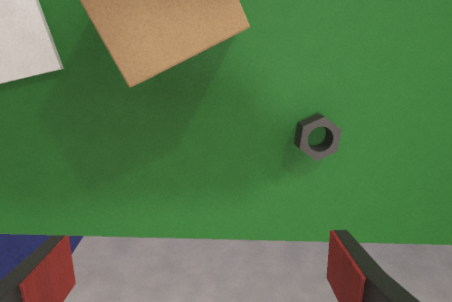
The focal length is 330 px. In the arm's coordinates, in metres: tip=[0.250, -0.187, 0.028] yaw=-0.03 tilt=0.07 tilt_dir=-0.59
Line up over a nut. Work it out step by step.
Nut: at (327, 142)
Spot straight below the gripper: (201, 174)
Gap right in the image: about 0.085 m
Gap up in the image: about 0.023 m
Image right, in the arm's axes = (cos(yaw), sin(yaw)) = (cos(-0.03), sin(-0.03)) = (1.000, -0.030)
Image up, in the arm's axes = (-sin(yaw), cos(yaw)) = (0.030, 1.000)
Move = gap right * image right + gap up * image up = 0.085 * (1.000, -0.030) + 0.023 * (0.030, 1.000) = (0.086, 0.020) m
New position = tip + move = (0.250, -0.187) + (0.086, 0.020) = (0.336, -0.167) m
Distance to move = sqrt(0.086^2 + 0.020^2) = 0.088 m
Lined up before moving (within 0.02 m)? 0.088 >= 0.02, so no
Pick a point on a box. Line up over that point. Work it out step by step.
Box: at (157, 1)
Spot straight below the gripper: (201, 174)
Gap right in the image: about -0.015 m
Gap up in the image: about 0.102 m
Image right, in the arm's axes = (cos(yaw), sin(yaw)) = (cos(-0.03), sin(-0.03)) = (1.000, -0.030)
Image up, in the arm's axes = (-sin(yaw), cos(yaw)) = (0.030, 1.000)
Move = gap right * image right + gap up * image up = -0.015 * (1.000, -0.030) + 0.102 * (0.030, 1.000) = (-0.012, 0.102) m
New position = tip + move = (0.250, -0.187) + (-0.012, 0.102) = (0.238, -0.085) m
Distance to move = sqrt((-0.012)^2 + 0.102^2) = 0.103 m
Lined up before moving (within 0.02 m)? 0.103 >= 0.02, so no
